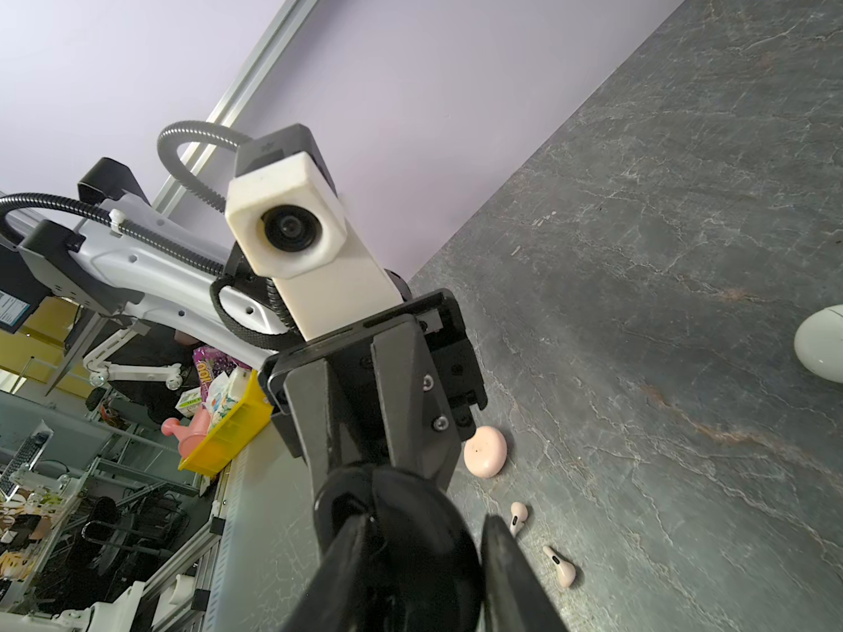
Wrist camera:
**Question:** How would you describe where the white earbud at (566, 570) is, relative to the fingers, on all three gripper axes?
**Answer:** 11.2 cm to the right, 20.4 cm down and 12.4 cm forward in the gripper frame.

